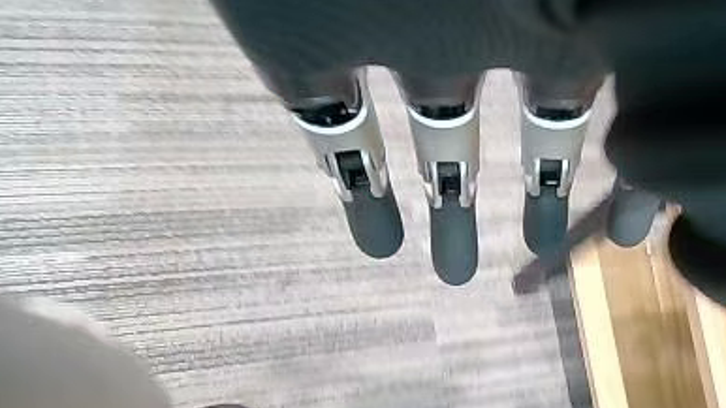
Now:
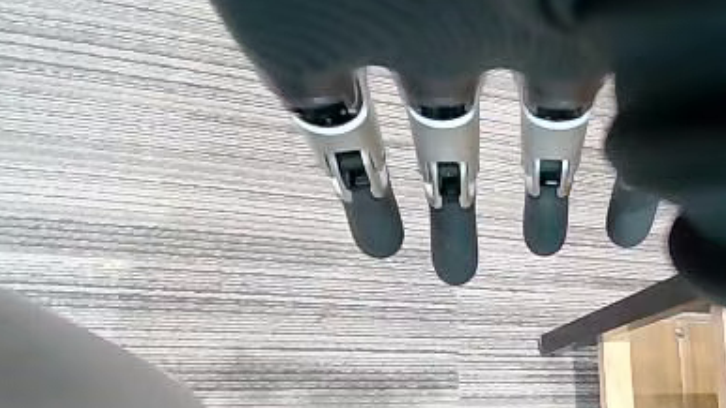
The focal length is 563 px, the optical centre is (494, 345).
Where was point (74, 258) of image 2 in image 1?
[24, 256]
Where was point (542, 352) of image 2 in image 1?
[516, 292]
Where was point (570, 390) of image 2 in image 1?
[550, 326]
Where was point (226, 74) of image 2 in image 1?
[149, 50]
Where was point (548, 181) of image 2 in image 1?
on the gripper
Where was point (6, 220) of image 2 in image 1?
out of view
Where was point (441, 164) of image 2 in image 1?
on the gripper
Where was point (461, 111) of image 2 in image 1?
on the gripper
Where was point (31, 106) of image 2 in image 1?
out of view
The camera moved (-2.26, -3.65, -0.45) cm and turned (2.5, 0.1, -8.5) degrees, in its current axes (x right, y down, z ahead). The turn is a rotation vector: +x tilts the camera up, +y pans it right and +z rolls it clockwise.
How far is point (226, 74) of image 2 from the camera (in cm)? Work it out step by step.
Same point in image 1: (149, 50)
Lens distortion: small
With the camera's turn undone = (149, 50) rotated by (-2.5, -0.1, 8.5) degrees = (200, 34)
Shift in y = 34 - 74 = -40 px
Pixels from centre = 34 - 345 = -311 px
Depth = (focal length * move down - pixels from centre * move ahead) / shift = (563 * (-3.65) - (-311) * (-0.45)) / (-40) = (-2054.95 - 139.95) / (-40) = -2194.9 / (-40) = 54.9 cm
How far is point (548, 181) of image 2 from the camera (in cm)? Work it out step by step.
Same point in image 1: it moves with the camera, so can't triangulate
Depth ~ 16.3 cm
